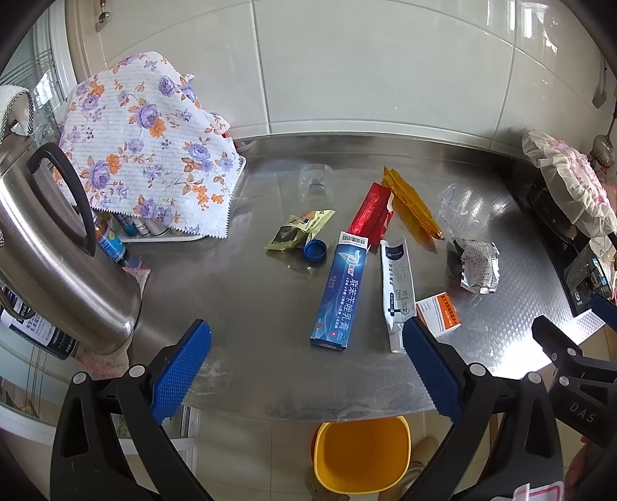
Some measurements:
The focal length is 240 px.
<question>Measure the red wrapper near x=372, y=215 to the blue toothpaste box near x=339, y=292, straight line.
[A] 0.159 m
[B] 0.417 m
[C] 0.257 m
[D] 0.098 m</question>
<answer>A</answer>
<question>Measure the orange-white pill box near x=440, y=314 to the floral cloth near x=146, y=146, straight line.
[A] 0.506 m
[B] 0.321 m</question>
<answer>A</answer>
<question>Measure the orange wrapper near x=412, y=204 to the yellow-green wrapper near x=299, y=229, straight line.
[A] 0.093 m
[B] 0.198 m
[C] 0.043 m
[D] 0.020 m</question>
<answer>B</answer>
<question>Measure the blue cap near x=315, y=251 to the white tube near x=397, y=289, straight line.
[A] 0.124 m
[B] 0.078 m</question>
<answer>A</answer>
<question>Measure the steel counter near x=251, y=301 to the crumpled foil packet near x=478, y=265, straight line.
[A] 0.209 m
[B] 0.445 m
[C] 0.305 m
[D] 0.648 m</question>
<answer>C</answer>
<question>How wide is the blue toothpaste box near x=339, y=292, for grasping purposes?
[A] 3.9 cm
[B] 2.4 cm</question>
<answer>A</answer>
